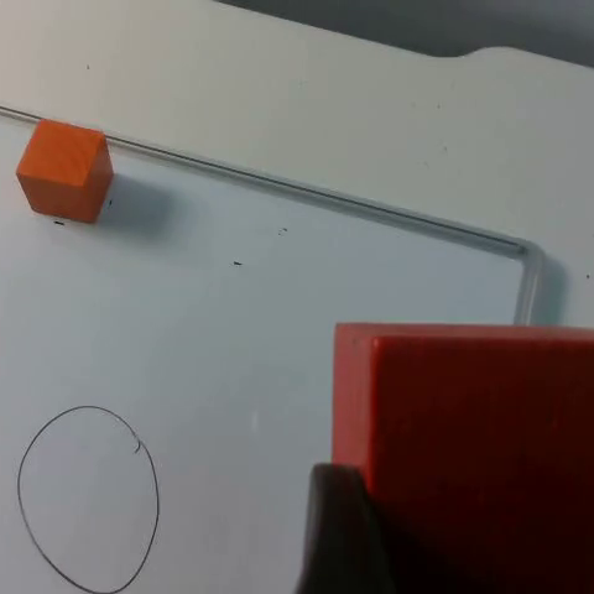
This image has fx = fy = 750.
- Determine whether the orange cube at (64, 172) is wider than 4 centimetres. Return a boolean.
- True
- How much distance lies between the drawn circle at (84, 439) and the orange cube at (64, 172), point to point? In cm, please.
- It comes to 18.6 centimetres.
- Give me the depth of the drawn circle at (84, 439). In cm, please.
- The drawn circle at (84, 439) sits about 50.6 centimetres away.
